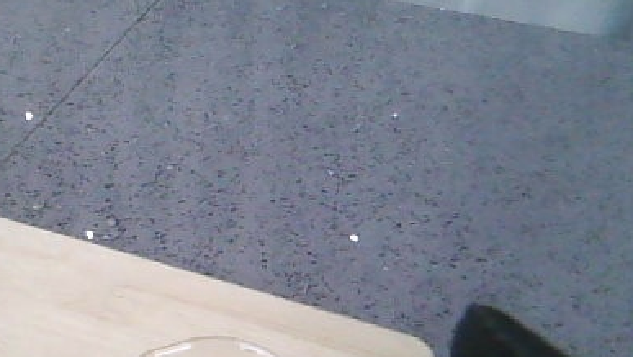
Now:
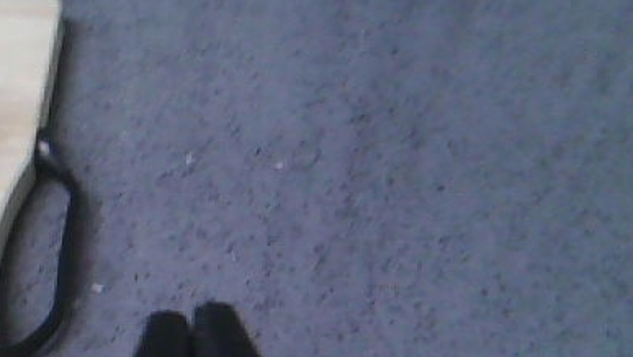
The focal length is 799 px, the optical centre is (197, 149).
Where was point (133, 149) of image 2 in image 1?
out of view
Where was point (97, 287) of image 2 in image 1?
out of view
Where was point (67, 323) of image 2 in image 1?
out of view
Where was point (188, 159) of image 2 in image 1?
out of view
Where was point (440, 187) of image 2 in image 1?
out of view
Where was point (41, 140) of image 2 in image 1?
out of view
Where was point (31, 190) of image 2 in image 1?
out of view
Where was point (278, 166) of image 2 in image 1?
out of view
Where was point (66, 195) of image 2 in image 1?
out of view
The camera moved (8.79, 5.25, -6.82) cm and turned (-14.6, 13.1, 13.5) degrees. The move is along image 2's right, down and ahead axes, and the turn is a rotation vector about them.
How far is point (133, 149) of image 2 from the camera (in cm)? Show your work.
In image 1: out of view, so can't triangulate
Estimated depth ≈ 34.6 cm
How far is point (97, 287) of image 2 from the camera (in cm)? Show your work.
In image 1: out of view, so can't triangulate
Estimated depth ≈ 30.1 cm
